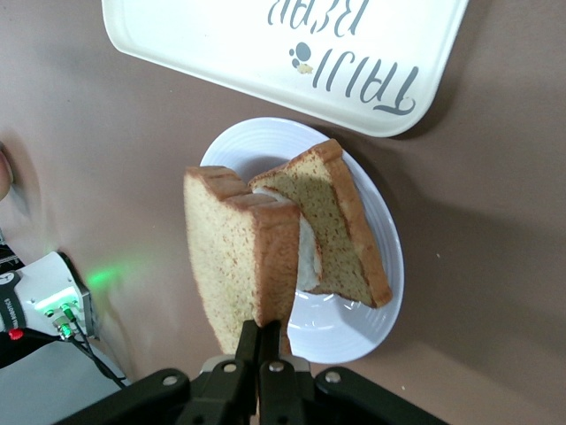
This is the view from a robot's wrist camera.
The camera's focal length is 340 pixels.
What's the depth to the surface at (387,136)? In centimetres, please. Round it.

Depth: 23 cm.

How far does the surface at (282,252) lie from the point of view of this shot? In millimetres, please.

Approximately 145 mm.

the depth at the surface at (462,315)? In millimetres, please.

About 245 mm.

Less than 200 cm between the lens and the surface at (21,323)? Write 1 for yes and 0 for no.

1

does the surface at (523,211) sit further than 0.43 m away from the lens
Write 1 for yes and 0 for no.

0

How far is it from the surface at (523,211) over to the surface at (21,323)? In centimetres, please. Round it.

Best guess: 92 cm.

